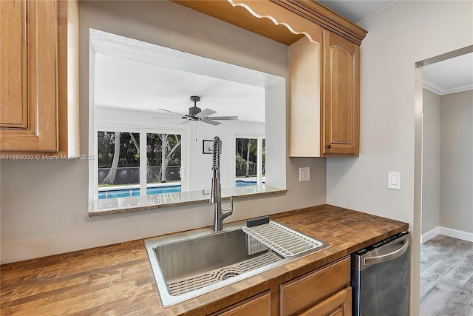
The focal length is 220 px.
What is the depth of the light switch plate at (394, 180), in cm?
149.3
